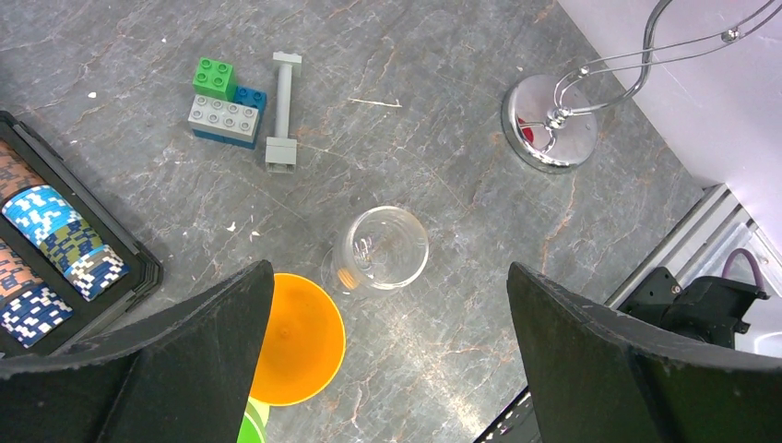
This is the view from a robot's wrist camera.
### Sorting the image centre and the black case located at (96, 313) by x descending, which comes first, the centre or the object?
the centre

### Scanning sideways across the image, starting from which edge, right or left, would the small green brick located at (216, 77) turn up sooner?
left

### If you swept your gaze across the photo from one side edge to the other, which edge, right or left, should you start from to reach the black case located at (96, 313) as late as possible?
right

